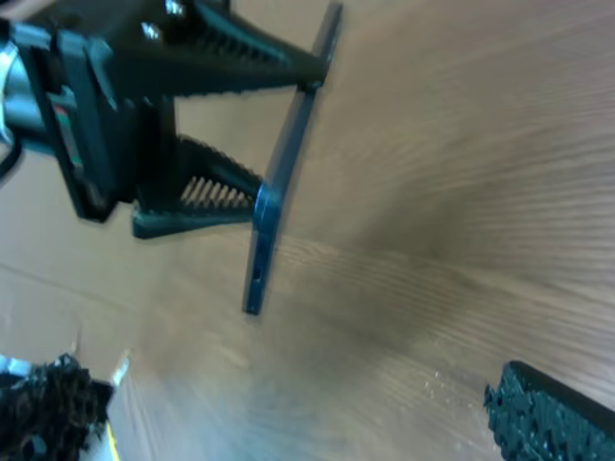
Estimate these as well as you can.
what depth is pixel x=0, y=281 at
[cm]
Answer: Around 68.3 cm.
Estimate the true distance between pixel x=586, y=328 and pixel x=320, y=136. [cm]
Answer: Around 42.3 cm.
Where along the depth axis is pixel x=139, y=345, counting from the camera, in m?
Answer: Around 0.834 m.
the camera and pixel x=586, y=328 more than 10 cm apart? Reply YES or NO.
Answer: YES.
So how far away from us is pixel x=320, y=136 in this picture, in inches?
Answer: Around 23.3 in.
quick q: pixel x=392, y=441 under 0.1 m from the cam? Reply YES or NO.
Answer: NO.
